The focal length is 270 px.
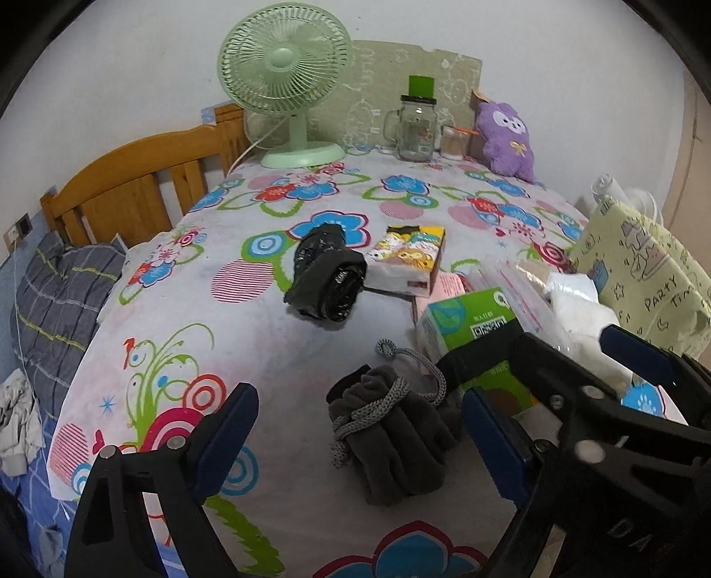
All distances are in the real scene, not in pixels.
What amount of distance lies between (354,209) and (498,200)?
0.776 feet

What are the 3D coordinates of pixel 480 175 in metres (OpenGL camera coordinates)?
(0.241, 0.267, -0.456)

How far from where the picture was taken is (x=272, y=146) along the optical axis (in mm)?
561

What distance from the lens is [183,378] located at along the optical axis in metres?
0.145

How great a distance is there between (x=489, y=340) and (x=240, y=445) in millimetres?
124

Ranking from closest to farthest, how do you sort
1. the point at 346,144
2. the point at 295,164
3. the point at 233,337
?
the point at 233,337, the point at 295,164, the point at 346,144

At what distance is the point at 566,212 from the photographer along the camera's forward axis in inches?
14.92

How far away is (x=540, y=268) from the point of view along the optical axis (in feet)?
0.678

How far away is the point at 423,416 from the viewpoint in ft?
0.333

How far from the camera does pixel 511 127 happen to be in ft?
1.444

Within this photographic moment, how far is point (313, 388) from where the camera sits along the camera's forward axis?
0.484 ft

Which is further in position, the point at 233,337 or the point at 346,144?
the point at 346,144

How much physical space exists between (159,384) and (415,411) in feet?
0.518

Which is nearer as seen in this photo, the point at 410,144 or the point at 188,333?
the point at 188,333

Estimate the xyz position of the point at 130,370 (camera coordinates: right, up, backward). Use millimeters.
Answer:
(-165, -43, -144)

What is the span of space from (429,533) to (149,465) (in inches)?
4.55

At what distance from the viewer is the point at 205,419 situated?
78mm

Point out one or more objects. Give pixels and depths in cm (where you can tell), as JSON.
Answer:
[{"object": "wooden headboard", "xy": [133, 187]}, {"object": "cartoon tissue box", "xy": [411, 258], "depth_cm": 18.0}, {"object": "green tissue pack", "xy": [476, 334], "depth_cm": 13.2}, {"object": "checked pillow", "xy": [58, 303]}, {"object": "grey drawstring pouch", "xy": [391, 427], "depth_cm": 9.8}, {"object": "black plastic roll", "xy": [327, 278], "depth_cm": 15.1}]
